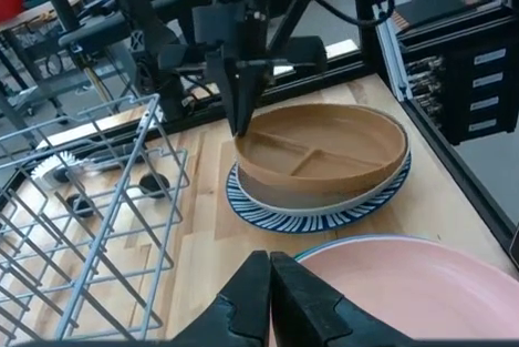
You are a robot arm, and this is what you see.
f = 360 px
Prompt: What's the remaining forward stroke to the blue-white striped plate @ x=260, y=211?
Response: 0.267 m more.

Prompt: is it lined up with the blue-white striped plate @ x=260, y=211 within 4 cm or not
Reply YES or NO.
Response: NO

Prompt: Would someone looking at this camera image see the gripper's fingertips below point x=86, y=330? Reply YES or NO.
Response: NO.

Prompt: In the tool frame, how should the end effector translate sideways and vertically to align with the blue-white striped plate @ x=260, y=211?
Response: Move the gripper 0.015 m right and 0.086 m down.

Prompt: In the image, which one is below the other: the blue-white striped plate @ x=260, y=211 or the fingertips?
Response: In the image, the fingertips are below the blue-white striped plate @ x=260, y=211.

